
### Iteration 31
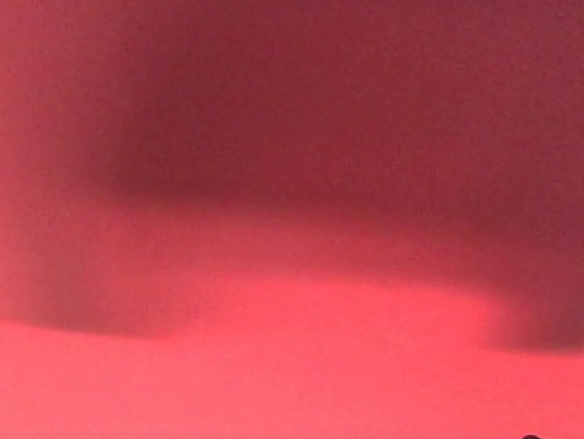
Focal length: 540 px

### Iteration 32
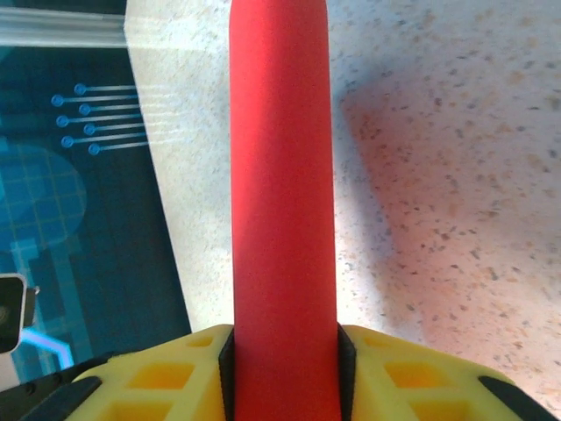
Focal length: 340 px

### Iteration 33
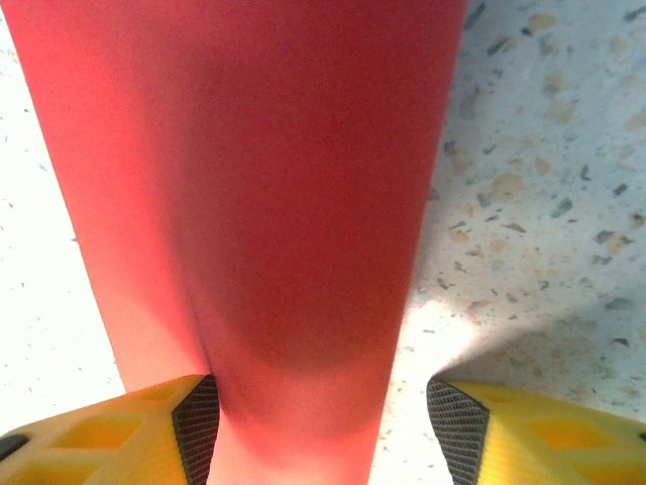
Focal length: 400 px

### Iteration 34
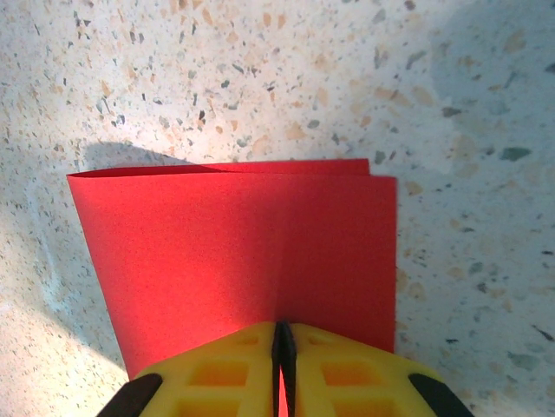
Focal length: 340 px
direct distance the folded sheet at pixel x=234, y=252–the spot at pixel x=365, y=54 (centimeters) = 5.5
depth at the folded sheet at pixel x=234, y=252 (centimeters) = 8.9
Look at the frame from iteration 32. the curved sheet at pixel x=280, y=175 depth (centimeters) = 7.6
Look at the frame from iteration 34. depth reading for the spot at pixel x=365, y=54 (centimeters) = 6.0
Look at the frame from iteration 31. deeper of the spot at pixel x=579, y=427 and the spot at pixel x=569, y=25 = spot at pixel x=579, y=427
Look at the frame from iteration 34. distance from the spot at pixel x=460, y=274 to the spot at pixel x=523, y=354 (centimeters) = 1.9
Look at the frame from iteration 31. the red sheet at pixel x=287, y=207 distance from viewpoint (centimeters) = 10.4
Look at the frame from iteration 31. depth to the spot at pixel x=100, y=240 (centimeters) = 10.8
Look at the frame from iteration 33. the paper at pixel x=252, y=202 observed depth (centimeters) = 7.6
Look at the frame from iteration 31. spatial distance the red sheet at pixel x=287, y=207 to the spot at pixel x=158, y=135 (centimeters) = 2.8
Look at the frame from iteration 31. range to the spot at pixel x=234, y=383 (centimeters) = 11.4
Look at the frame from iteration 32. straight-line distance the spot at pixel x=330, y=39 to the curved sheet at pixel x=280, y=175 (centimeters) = 11.9
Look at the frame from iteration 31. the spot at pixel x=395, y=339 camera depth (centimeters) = 10.9
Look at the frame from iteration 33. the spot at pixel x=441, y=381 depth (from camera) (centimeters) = 8.8
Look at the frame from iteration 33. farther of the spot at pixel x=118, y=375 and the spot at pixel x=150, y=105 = spot at pixel x=118, y=375
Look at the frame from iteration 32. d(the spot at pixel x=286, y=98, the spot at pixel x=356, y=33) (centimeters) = 9.5
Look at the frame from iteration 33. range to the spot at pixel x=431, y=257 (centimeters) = 7.3
